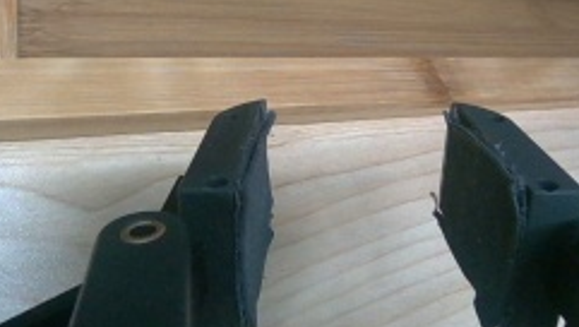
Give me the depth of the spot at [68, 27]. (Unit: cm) The depth is 15.3 centimeters.
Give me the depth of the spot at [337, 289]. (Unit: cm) The depth is 14.0 centimeters.
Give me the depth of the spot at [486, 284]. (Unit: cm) The depth is 8.7 centimeters.
